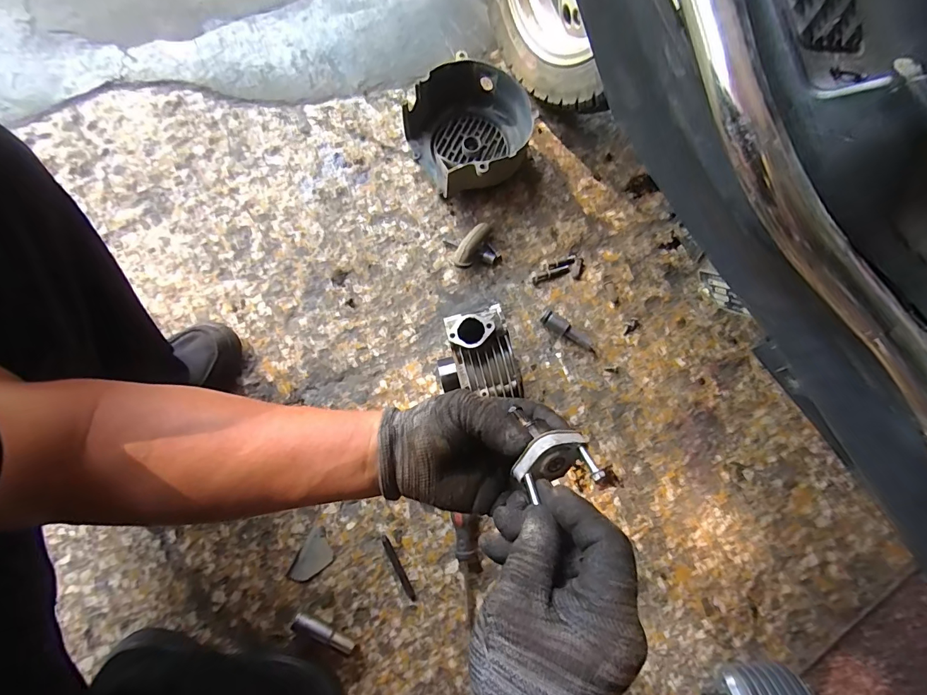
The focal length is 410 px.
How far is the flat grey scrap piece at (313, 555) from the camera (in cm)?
50.5
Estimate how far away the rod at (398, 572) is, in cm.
51.0
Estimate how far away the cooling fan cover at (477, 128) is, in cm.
59.8
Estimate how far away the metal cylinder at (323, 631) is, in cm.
48.1
